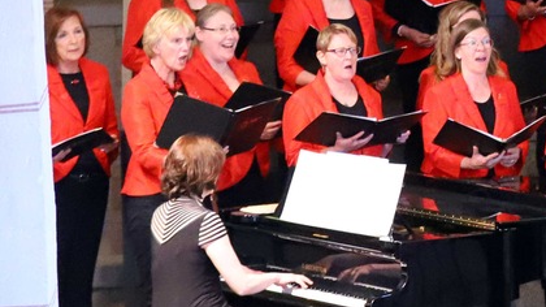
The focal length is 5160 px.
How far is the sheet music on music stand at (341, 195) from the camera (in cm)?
1528.1
